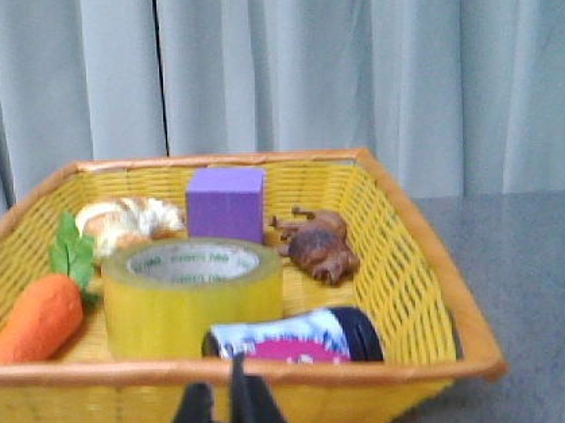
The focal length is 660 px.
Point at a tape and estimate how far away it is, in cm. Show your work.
Location: (171, 288)
Opposite edges: (103, 300), (281, 295)
Apparent size = sqrt((281 - 103)^2 + (300 - 295)^2) = 178 px
Real size ≈ 10.3 cm
Depth = focal length * real size / apparent size = 660 * 10.3 / 178 = 38.2 cm
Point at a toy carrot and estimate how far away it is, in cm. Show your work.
Location: (46, 315)
Opposite edges: (27, 288), (82, 318)
Apparent size = sqrt((82 - 27)^2 + (318 - 288)^2) = 63 px
Real size ≈ 3.9 cm
Depth = focal length * real size / apparent size = 660 * 3.9 / 63 = 40.9 cm
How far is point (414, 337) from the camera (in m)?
0.325
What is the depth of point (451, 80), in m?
0.718
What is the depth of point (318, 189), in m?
0.607
